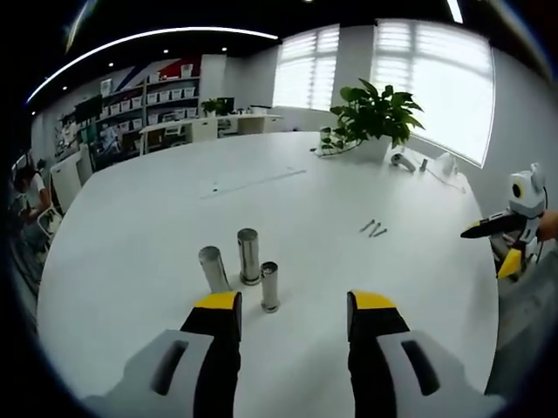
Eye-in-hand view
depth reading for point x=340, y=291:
19 centimetres
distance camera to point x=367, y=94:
60 centimetres
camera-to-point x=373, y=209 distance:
36 centimetres
